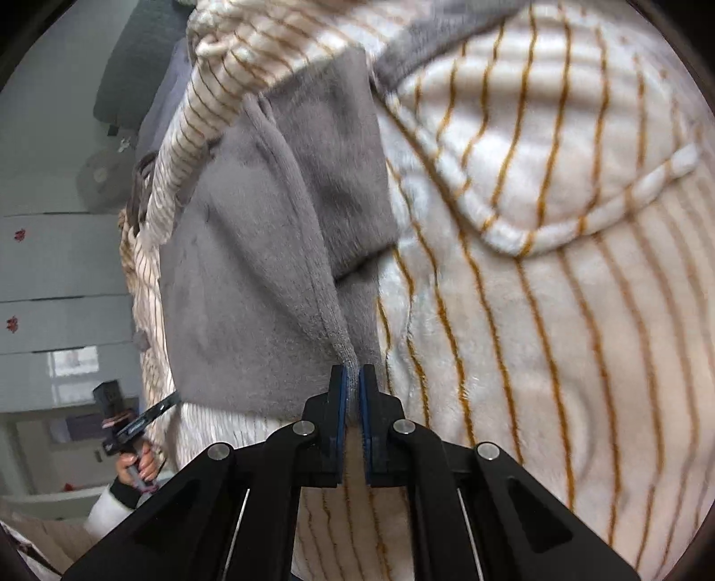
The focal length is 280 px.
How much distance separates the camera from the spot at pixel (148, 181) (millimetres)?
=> 465 mm
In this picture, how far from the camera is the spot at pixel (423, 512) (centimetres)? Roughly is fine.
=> 5 cm
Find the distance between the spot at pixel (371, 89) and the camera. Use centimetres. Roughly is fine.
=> 13 cm
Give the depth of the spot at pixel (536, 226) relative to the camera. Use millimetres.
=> 83 mm
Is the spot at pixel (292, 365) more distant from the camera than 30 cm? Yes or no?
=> No
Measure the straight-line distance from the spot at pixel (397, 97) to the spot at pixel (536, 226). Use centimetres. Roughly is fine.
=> 11 cm
